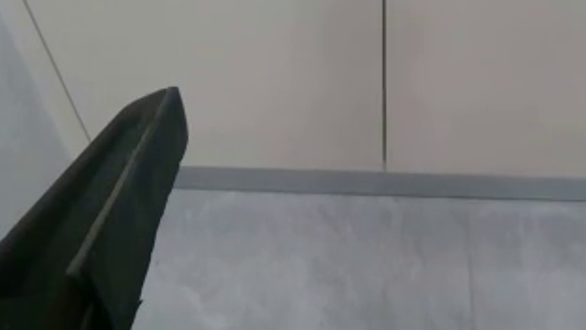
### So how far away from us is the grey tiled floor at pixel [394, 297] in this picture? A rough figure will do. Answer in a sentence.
It's roughly 840 millimeters from the lens.

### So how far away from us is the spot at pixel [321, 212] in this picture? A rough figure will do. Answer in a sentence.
It's roughly 962 millimeters from the lens.

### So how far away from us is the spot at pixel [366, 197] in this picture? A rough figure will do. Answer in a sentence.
It's roughly 973 millimeters from the lens.

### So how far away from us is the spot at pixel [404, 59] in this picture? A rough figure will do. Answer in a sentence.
It's roughly 699 millimeters from the lens.

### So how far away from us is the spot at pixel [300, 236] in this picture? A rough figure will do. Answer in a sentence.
It's roughly 931 millimeters from the lens.

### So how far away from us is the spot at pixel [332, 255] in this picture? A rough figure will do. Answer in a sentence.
It's roughly 903 millimeters from the lens.

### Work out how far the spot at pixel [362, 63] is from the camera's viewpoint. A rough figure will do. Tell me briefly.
Depth: 713 millimeters.

